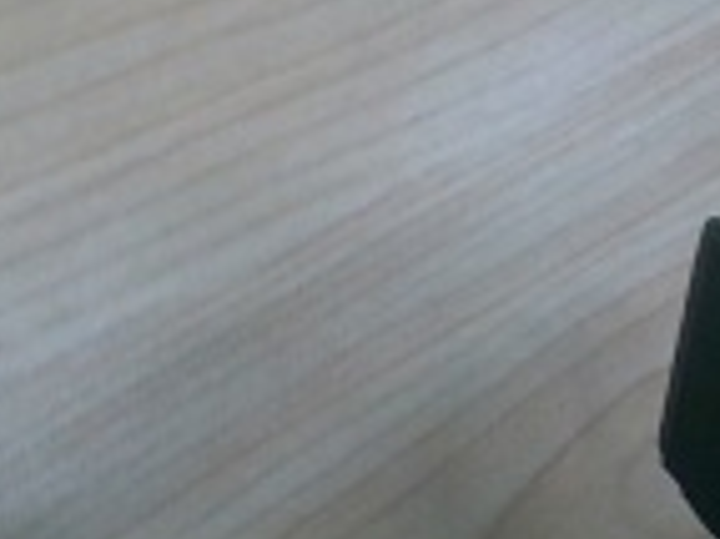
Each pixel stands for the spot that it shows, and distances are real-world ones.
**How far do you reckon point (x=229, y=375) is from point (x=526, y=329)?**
3.5 centimeters.

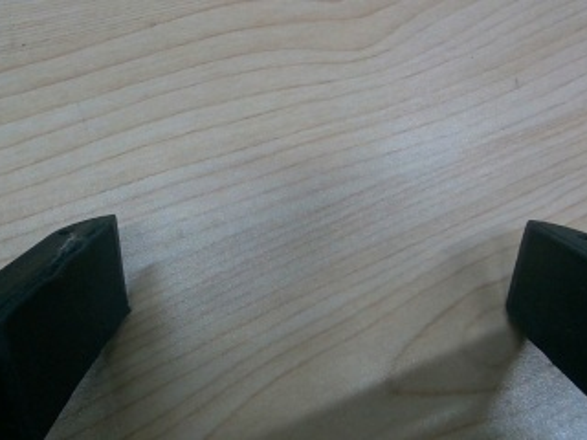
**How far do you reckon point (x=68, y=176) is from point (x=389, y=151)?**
9.1 centimeters.

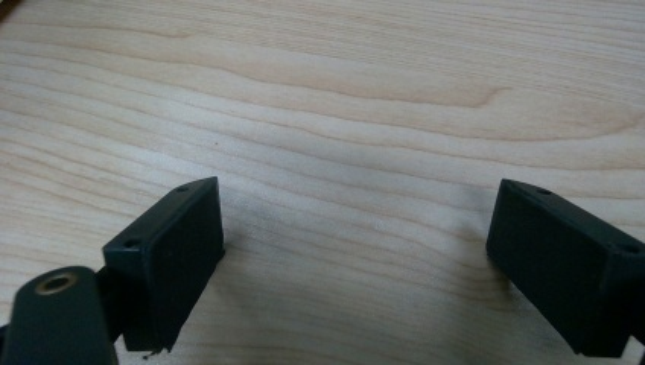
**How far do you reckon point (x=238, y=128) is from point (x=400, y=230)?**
6.8 centimeters.

